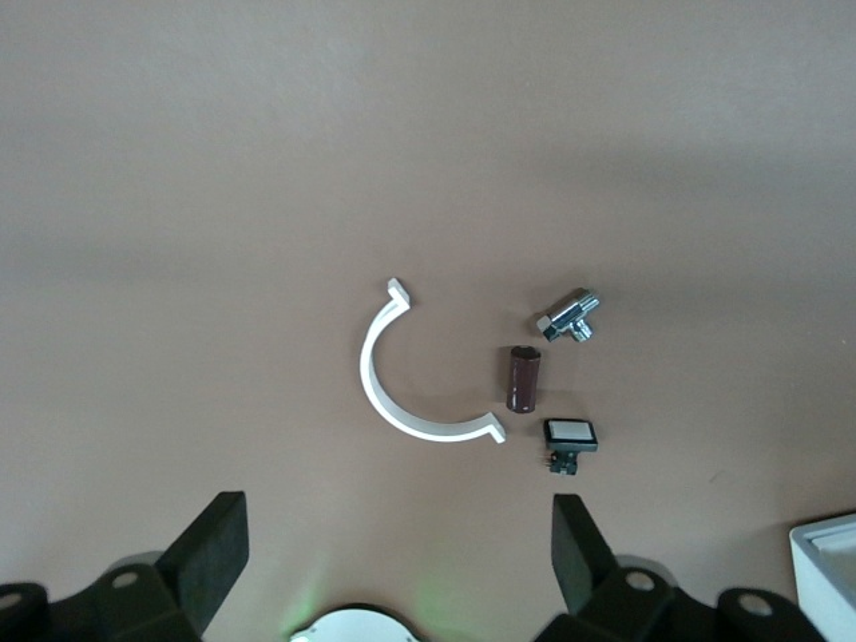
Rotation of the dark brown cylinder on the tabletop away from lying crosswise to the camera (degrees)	89
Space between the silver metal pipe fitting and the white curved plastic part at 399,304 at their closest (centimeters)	9.2
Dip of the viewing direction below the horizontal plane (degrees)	68
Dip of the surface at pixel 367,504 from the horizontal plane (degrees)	0
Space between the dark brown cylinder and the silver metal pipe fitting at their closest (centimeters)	1.9
